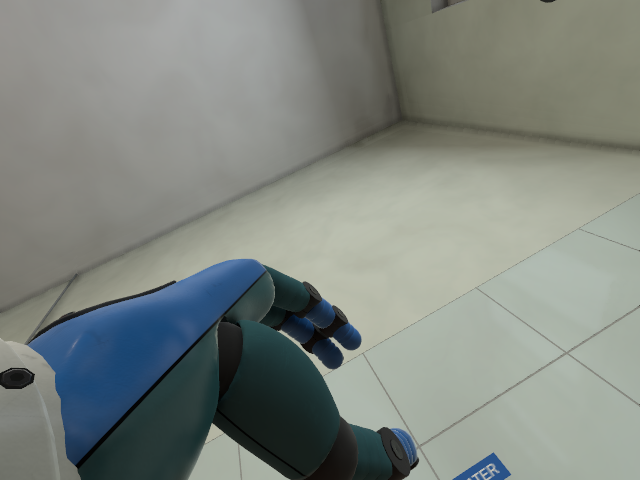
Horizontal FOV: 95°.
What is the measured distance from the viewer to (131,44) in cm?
130.2

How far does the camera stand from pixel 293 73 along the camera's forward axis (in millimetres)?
1563

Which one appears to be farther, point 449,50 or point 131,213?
point 131,213

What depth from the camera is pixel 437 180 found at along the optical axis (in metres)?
1.114

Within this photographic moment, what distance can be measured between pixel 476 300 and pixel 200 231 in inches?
52.64

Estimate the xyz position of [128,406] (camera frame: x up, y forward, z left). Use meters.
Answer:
(-0.029, 0.050, 0.033)

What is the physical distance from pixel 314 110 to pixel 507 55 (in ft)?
3.106

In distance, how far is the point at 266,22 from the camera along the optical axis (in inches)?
56.28

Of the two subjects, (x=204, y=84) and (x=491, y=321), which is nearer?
(x=491, y=321)

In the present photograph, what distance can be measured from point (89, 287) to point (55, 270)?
1.105ft

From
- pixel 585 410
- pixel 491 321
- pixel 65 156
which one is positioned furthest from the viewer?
pixel 65 156

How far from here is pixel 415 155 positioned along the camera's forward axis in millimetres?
1368

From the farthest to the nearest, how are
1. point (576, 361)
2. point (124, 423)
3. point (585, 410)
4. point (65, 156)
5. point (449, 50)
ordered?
point (65, 156) → point (449, 50) → point (576, 361) → point (585, 410) → point (124, 423)

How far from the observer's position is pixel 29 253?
151.5 cm

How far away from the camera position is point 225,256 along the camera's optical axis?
1.214m

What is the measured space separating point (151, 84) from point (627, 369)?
6.046 feet

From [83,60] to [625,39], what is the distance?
75.85 inches

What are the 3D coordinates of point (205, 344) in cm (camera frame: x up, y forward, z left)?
(-2.5, 7.0, 2.7)

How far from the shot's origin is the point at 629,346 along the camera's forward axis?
0.476 metres

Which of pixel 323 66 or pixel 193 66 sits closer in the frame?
pixel 193 66

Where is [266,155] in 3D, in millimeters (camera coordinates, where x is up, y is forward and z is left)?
(493, 1699, 312)

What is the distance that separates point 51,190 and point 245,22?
4.118 feet

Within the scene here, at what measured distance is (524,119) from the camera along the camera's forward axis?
44.44 inches
